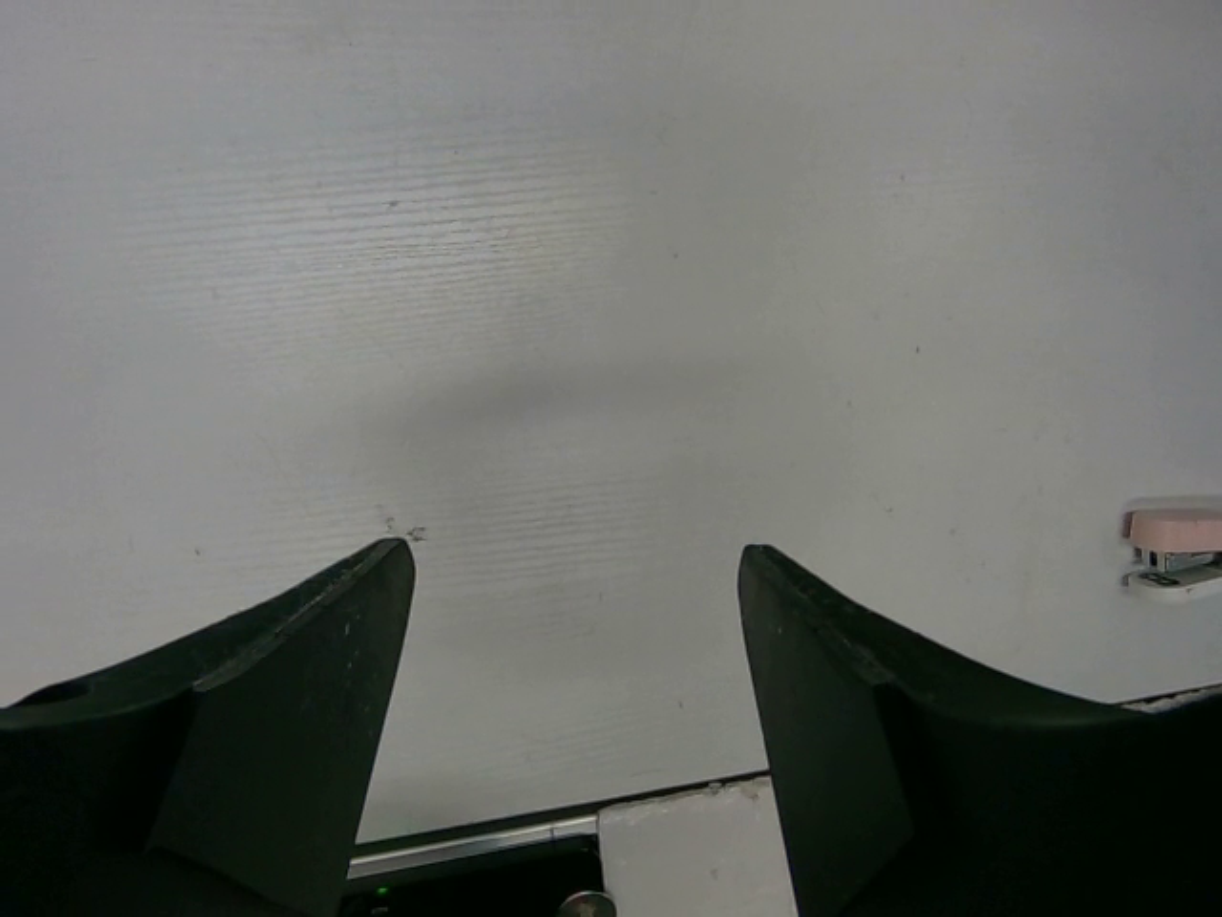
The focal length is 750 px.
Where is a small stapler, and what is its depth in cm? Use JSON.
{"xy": [1177, 543], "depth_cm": 34.7}
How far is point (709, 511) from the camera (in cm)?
32.6
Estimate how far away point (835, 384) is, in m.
0.326
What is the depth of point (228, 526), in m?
0.292
